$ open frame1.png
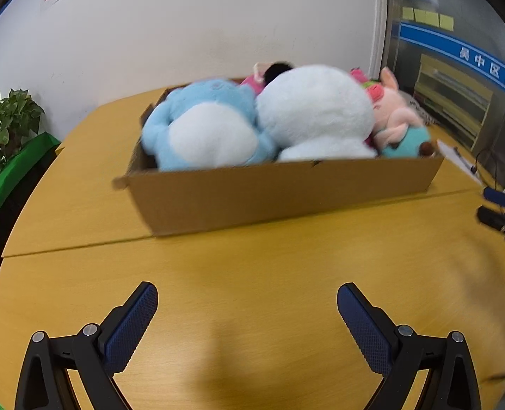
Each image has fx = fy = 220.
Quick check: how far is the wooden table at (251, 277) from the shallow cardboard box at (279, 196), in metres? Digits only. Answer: 0.092
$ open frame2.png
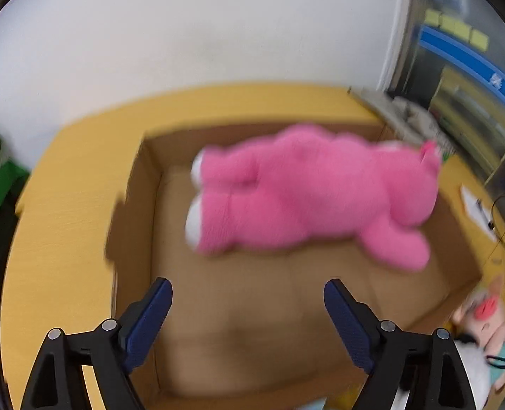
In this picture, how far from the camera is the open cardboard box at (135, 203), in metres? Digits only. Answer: 0.241
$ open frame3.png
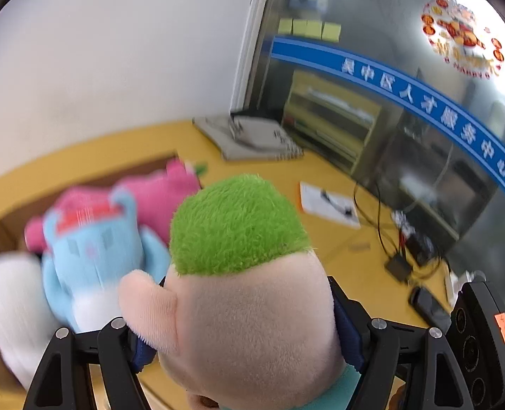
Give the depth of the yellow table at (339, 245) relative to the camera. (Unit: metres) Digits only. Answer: 0.461
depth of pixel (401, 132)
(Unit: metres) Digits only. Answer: 0.567
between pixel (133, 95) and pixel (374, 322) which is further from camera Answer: pixel (133, 95)
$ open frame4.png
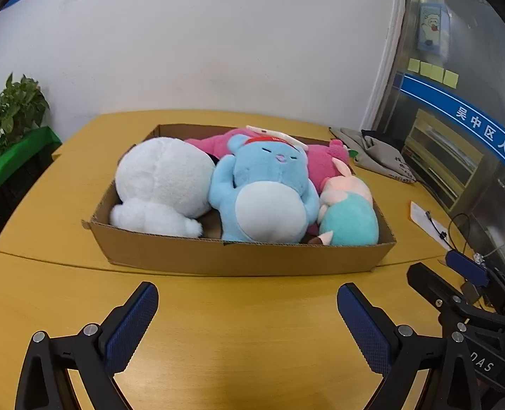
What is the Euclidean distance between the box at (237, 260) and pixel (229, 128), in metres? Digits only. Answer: 0.346
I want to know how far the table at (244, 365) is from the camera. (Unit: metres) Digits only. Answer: 0.199
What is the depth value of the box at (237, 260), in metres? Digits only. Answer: 0.261
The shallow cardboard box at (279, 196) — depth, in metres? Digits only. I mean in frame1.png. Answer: 0.235
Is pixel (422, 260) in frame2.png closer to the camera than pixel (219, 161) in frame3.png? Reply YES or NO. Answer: YES.
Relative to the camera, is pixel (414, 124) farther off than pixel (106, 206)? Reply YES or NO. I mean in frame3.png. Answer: YES.
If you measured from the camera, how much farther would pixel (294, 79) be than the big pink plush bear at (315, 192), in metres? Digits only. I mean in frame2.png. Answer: 0.483
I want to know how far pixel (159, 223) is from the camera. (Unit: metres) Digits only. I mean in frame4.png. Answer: 0.256
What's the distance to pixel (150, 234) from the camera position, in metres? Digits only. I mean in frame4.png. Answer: 0.217
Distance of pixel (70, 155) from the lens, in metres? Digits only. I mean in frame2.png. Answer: 0.405
